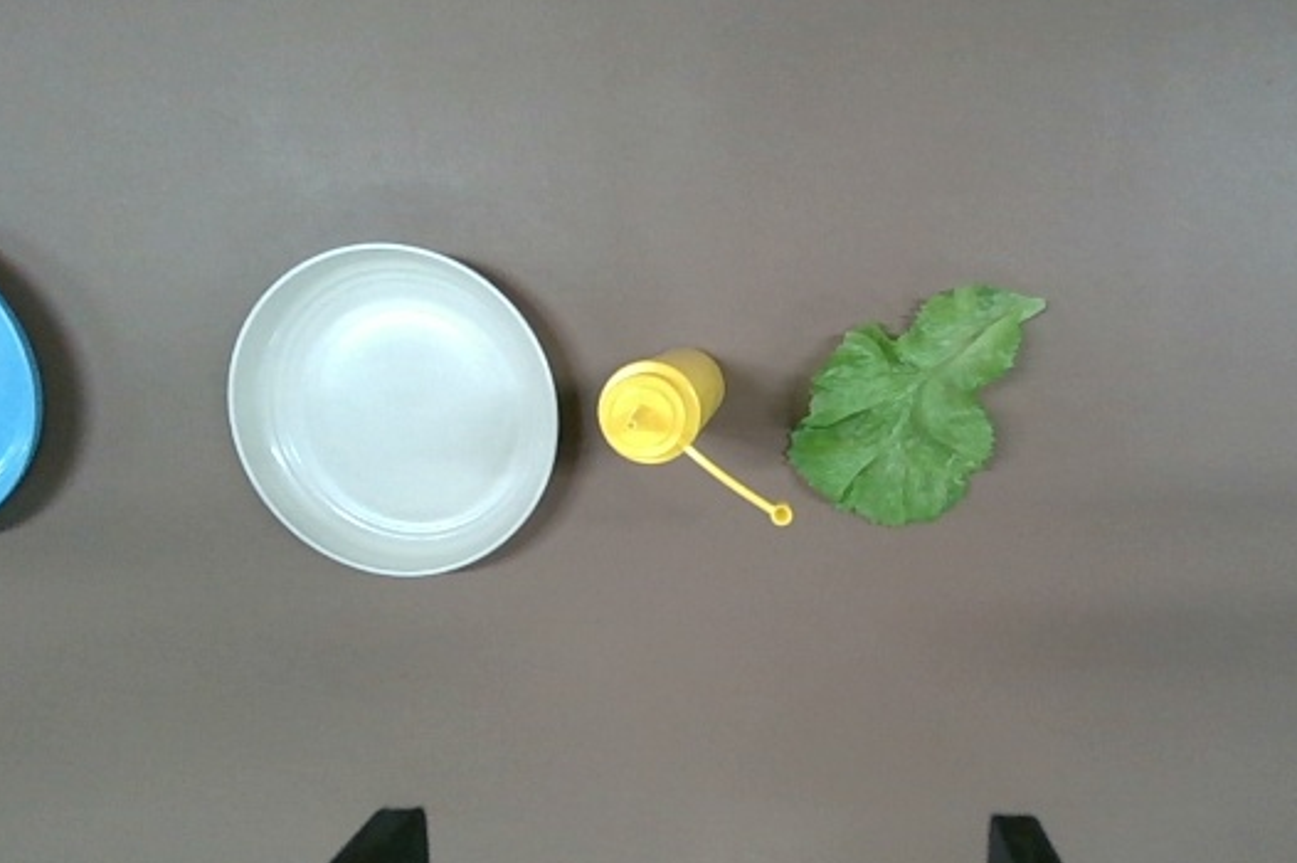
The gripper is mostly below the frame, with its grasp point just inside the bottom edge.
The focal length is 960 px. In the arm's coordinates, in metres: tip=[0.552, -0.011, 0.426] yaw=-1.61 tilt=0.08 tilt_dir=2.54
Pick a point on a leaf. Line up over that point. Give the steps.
Leaf: at (891, 437)
Going straight down, the gripper lands at: (786, 458)
Error right in the picture ≈ 0.064 m
Error up in the picture ≈ 0.013 m
Picture right, in the arm's axes = (cos(yaw), sin(yaw)) = (cos(-1.61), sin(-1.61)) = (-0.039, -0.999)
Picture up, in the arm's axes = (-sin(yaw), cos(yaw)) = (0.999, -0.039)
Move = error right × picture right + error up × picture up = 0.064 × (-0.039, -0.999) + 0.013 × (0.999, -0.039) = (0.010, -0.064) m
New position = tip + move = (0.552, -0.011) + (0.010, -0.064) = (0.562, -0.075) m
Length of the move = √(0.010² + (-0.064)²) = 0.065 m
Lined up before the move (within 0.02 m)? 0.065 ≥ 0.02, so no
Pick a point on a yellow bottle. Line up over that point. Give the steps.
Yellow bottle: at (657, 400)
Going straight down, the gripper lands at: (786, 458)
Error right in the picture ≈ -0.054 m
Error up in the picture ≈ 0.049 m
Picture right, in the arm's axes = (cos(yaw), sin(yaw)) = (cos(-1.61), sin(-1.61)) = (-0.039, -0.999)
Picture up, in the arm's axes = (-sin(yaw), cos(yaw)) = (0.999, -0.039)
Move = error right × picture right + error up × picture up = -0.054 × (-0.039, -0.999) + 0.049 × (0.999, -0.039) = (0.051, 0.052) m
New position = tip + move = (0.552, -0.011) + (0.051, 0.052) = (0.603, 0.041) m
Length of the move = √(0.051² + 0.052²) = 0.073 m
Lined up before the move (within 0.02 m)? 0.073 ≥ 0.02, so no
